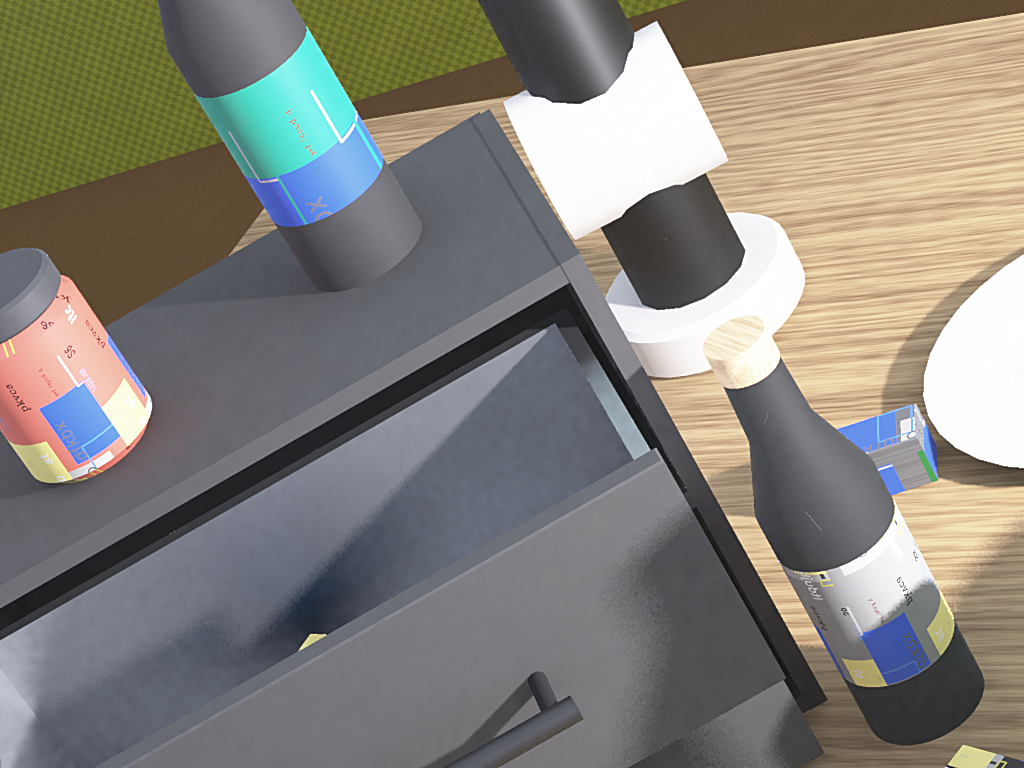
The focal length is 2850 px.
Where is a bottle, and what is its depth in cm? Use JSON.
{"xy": [846, 549], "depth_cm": 128.6}
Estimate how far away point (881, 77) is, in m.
1.865
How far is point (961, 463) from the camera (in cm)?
150.5
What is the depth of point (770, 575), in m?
1.505
